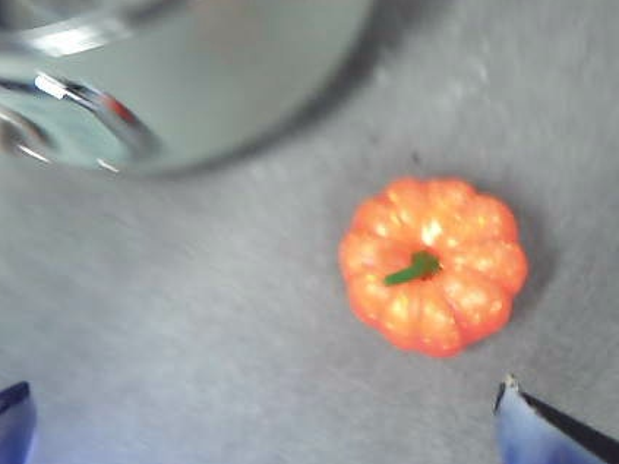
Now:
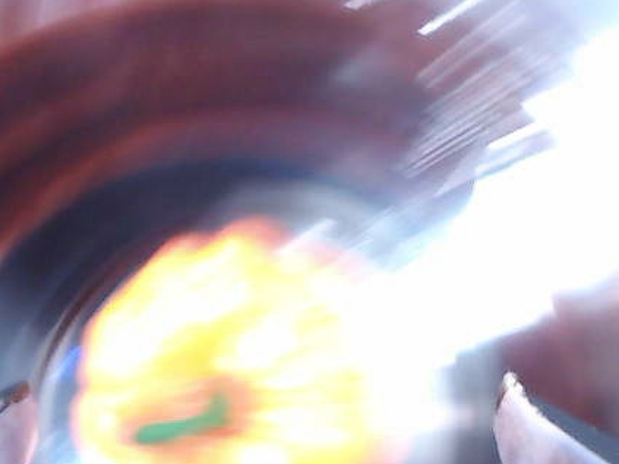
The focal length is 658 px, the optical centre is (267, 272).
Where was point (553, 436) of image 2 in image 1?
on the gripper
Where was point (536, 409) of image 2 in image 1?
on the gripper
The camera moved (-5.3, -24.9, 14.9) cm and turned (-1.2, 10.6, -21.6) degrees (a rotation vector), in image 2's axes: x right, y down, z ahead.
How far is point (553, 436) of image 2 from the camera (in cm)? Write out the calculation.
Same point in image 1: it moves with the camera, so can't triangulate
Depth: about 10.9 cm
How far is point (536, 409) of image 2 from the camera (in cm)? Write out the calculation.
Same point in image 1: it moves with the camera, so can't triangulate
Depth: about 11.8 cm
